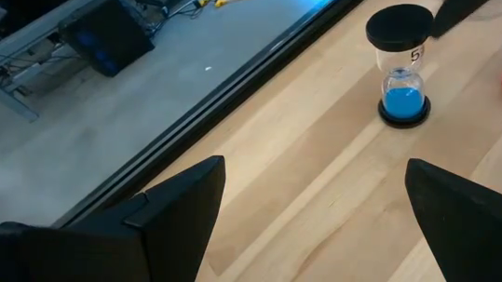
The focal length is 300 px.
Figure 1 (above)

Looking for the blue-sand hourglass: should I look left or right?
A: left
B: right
B
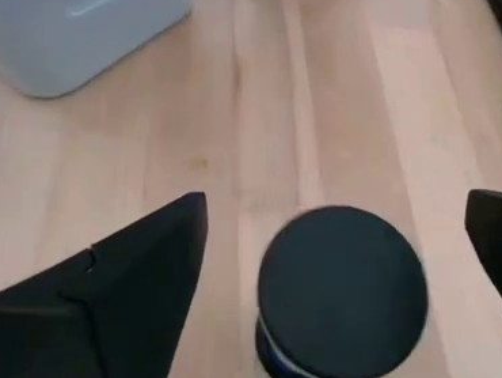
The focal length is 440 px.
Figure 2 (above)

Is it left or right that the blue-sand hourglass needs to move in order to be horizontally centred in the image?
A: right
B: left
B
